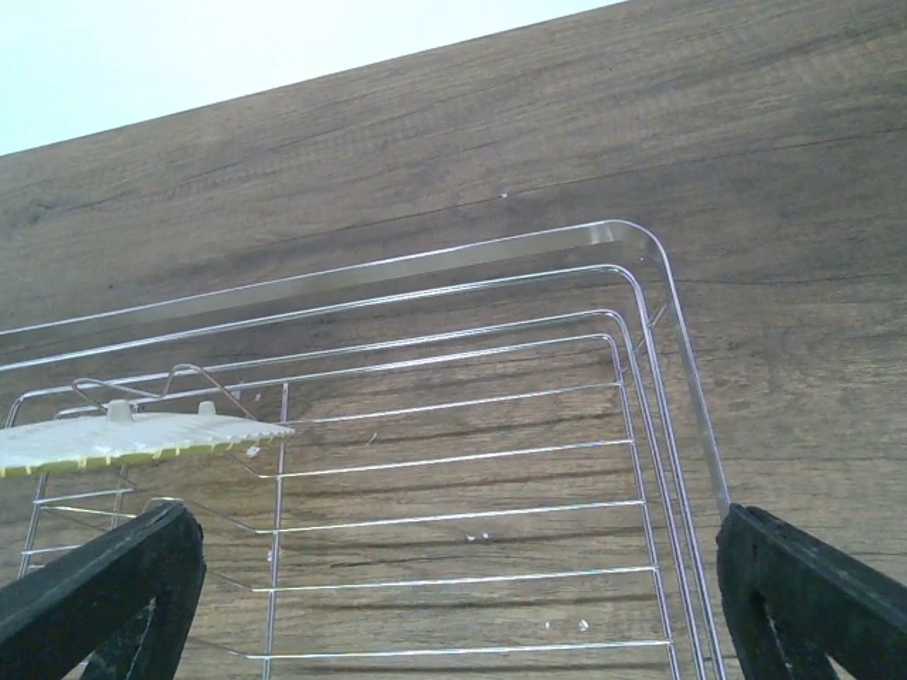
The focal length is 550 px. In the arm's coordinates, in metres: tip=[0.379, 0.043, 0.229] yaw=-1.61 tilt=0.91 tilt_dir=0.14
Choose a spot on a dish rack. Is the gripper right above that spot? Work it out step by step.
Dish rack: at (474, 510)
Spot straight below the gripper: (552, 585)
Error right in the picture: about -0.041 m
Error up in the picture: about 0.038 m
Picture right, in the arm's axes = (cos(yaw), sin(yaw)) = (cos(-1.61), sin(-1.61)) = (-0.039, -0.999)
Picture up, in the arm's axes = (-sin(yaw), cos(yaw)) = (0.999, -0.039)
Move = error right * picture right + error up * picture up = -0.041 * (-0.039, -0.999) + 0.038 * (0.999, -0.039) = (0.040, 0.039) m
New position = tip + move = (0.379, 0.043) + (0.040, 0.039) = (0.419, 0.082) m
Distance to move = sqrt(0.040^2 + 0.039^2) = 0.056 m
Lined up (within 0.02 m)? 0.056 >= 0.02, so no
